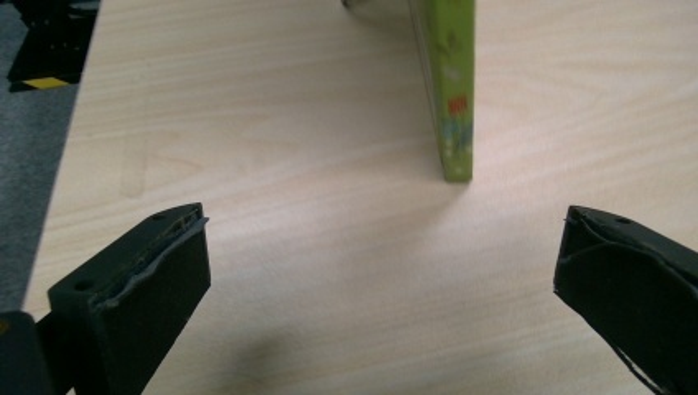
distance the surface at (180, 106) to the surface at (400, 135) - 107 millimetres.
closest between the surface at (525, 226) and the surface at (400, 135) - The surface at (525, 226).
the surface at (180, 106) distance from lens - 172 millimetres.
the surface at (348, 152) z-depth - 155 millimetres.
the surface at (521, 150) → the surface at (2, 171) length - 1067 millimetres.
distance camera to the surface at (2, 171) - 796 millimetres.
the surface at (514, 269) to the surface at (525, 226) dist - 19 millimetres.
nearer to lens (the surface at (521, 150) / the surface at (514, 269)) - The surface at (514, 269).
